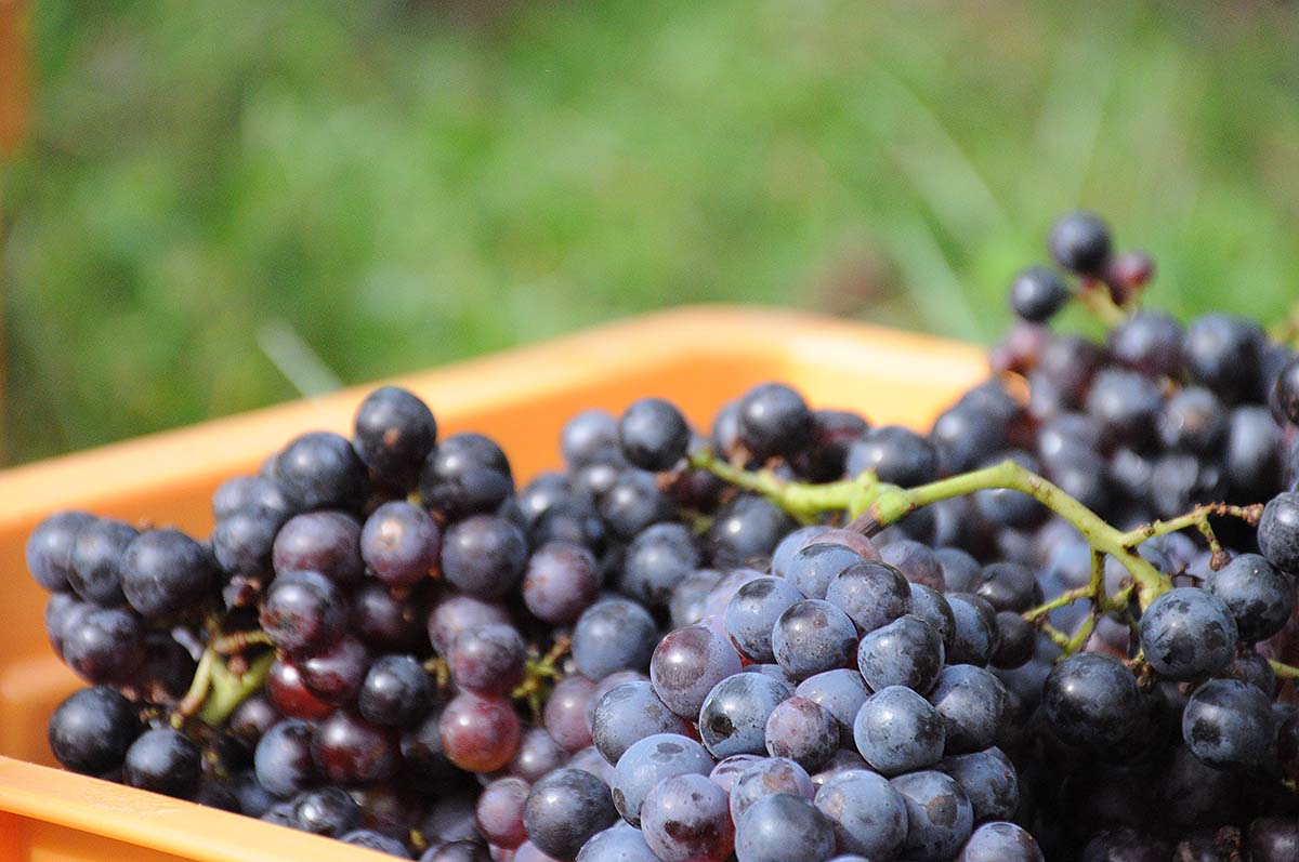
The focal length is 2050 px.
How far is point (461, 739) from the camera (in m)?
0.35
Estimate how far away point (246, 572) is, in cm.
36.0
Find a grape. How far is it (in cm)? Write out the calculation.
Position in the image: (654, 769)
Edge pixels: (613, 797), (695, 741)
Size in pixels = √((695 − 613)² + (797 − 741)²) = 99 px
Actual size ≈ 1.5 cm
Distance = focal length × actual size ÷ size in pixels = 2050 × 1.5 ÷ 99 = 31.1 cm
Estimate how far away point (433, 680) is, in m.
0.36
